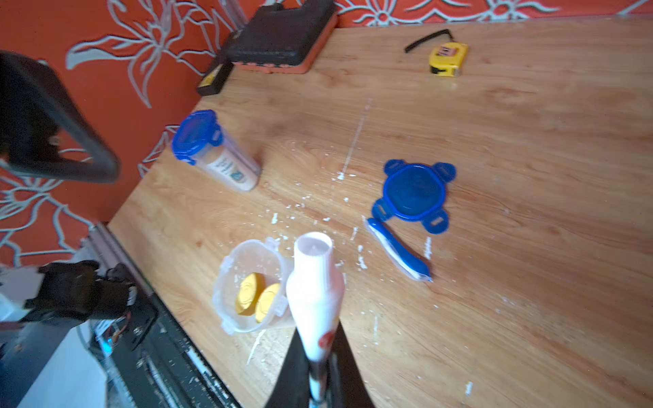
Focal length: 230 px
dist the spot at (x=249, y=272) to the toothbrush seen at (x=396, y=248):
18.9 cm
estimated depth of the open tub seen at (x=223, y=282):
24.3 cm
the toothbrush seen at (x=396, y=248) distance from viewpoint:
30.7 cm
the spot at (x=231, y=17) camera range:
77.1 cm
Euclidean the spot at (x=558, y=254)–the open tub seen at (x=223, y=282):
36.8 cm
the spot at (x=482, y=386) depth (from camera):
23.2 cm
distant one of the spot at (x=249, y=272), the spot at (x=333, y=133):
The spot at (x=333, y=133)
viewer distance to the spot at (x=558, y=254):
25.3 cm
